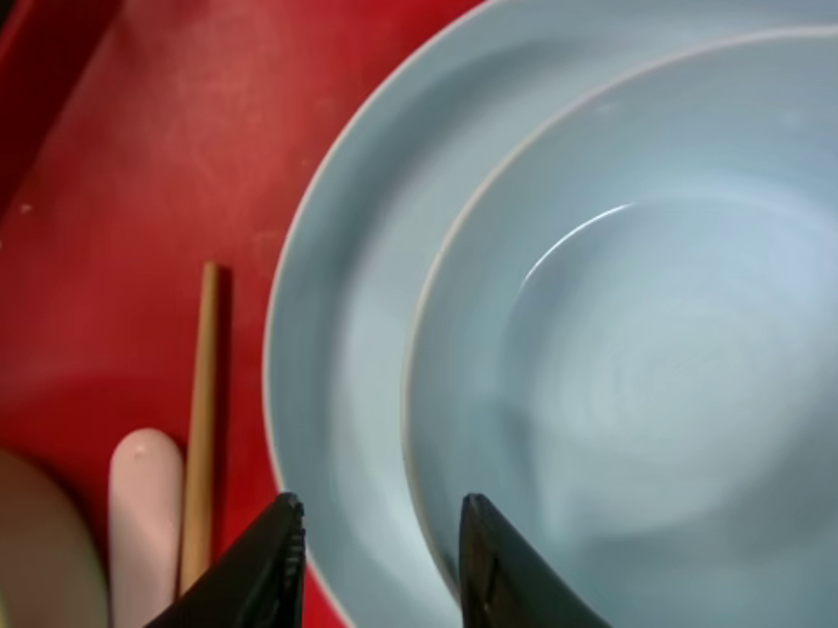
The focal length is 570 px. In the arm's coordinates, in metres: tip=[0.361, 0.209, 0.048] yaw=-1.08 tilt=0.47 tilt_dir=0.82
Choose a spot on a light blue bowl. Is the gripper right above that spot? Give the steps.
Light blue bowl: at (678, 351)
Going straight down, the gripper lands at: (404, 468)
Gap right in the image ≈ 0.063 m
Gap up in the image ≈ 0.026 m
Image right, in the arm's axes = (cos(yaw), sin(yaw)) = (cos(-1.08), sin(-1.08)) = (0.471, -0.882)
Image up, in the arm's axes = (-sin(yaw), cos(yaw)) = (0.882, 0.471)
Move = gap right × image right + gap up × image up = 0.063 × (0.471, -0.882) + 0.026 × (0.882, 0.471) = (0.053, -0.043) m
Target = tip + move = (0.361, 0.209) + (0.053, -0.043) = (0.414, 0.166) m
Length of the move = √(0.053² + (-0.043)²) = 0.068 m
Lined up (within 0.02 m)? 0.068 ≥ 0.02, so no
